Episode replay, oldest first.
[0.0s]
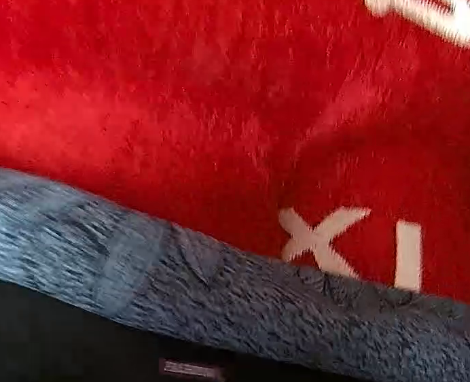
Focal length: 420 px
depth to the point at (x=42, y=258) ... 12.8 cm
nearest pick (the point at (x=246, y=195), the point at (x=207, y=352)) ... the point at (x=207, y=352)
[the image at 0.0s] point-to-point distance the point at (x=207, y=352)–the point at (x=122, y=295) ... 3.5 cm
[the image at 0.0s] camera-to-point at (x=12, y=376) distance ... 10.9 cm
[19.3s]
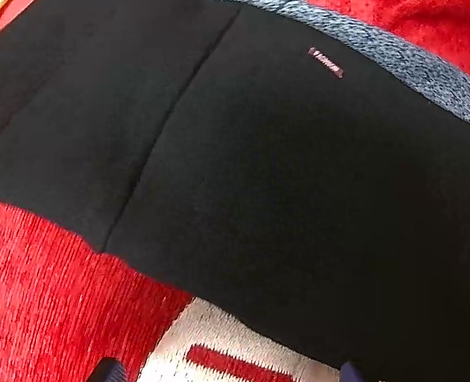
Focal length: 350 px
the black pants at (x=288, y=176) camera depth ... 16.5 cm
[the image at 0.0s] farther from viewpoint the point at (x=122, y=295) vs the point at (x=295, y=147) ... the point at (x=295, y=147)
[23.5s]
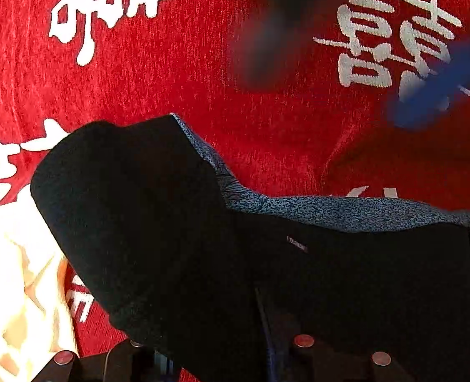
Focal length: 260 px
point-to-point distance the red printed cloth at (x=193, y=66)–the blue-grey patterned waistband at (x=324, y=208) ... 19.1 cm
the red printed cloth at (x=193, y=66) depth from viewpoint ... 24.6 cm
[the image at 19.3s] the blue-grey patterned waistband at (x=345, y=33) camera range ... 19.5 cm
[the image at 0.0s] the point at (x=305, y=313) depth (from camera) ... 13.7 cm
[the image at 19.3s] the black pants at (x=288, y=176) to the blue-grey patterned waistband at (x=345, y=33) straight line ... 10.6 cm
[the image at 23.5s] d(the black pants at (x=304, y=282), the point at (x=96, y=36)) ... 32.1 cm
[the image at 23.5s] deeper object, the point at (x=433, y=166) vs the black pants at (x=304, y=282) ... the point at (x=433, y=166)
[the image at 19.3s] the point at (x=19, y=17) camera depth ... 17.1 cm
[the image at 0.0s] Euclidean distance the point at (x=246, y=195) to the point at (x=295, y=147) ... 4.2 cm
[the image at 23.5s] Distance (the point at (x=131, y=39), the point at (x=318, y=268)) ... 28.5 cm
